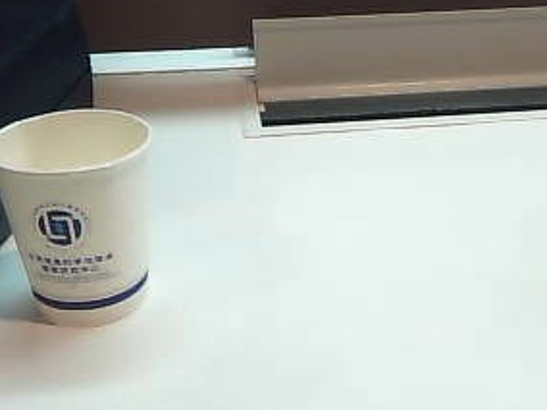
Tell me the distance from the camera to the spot at pixel [307, 120]. Give it in cm.
64.7 centimeters.
camera to the spot at pixel [345, 85] distance pls
Give it in cm.
71.7 centimeters.
distance from camera to the spot at pixel [95, 212], in cm?
39.2 centimeters.
